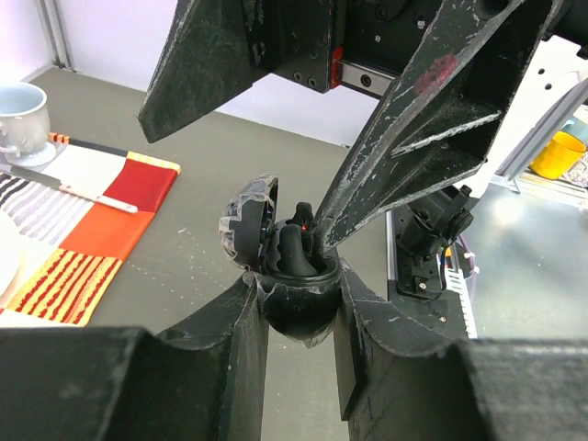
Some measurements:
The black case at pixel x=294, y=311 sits 9.8 centimeters from the camera.
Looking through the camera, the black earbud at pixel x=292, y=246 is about 10.3 centimeters away.
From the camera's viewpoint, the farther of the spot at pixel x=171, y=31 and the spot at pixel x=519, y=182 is the spot at pixel x=519, y=182.
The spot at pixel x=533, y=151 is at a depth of 75.4 centimeters.
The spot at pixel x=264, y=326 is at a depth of 10.9 centimeters.
